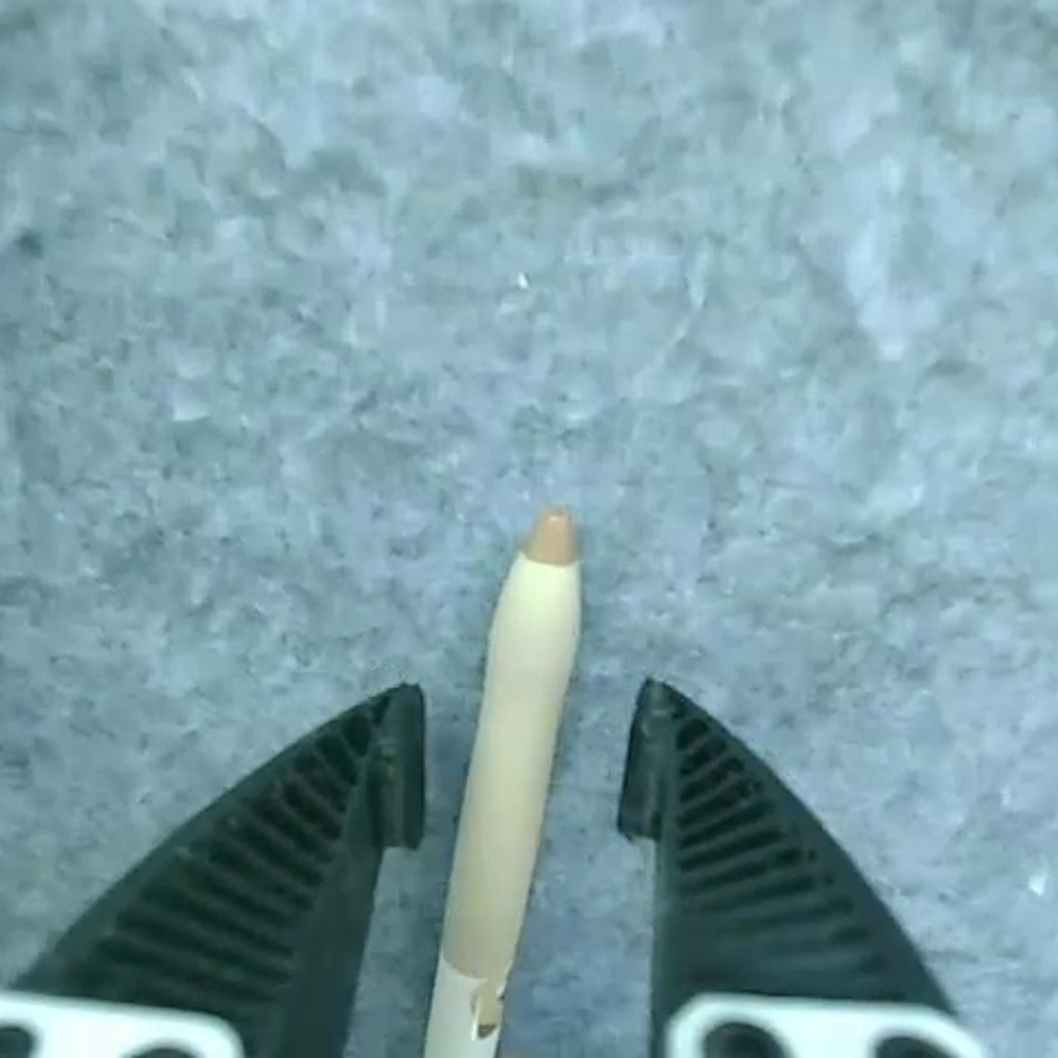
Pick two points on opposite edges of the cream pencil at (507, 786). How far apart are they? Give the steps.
Real size ≈ 1.1 cm
Edges: (467, 779), (548, 793)
Apparent size = √((548 - 467)² + (793 - 779)²) = 82 px
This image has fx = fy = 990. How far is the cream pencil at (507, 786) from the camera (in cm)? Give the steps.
Distance from the camera = focal length · real size / apparent size = 990 · 1.1 / 82 = 13.3 cm
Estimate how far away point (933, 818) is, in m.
0.138
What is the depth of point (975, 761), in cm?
13.4
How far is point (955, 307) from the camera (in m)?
0.114
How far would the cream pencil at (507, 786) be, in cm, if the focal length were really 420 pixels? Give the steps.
Distance from the camera = focal length · real size / apparent size = 420 · 1.1 / 82 = 5.6 cm
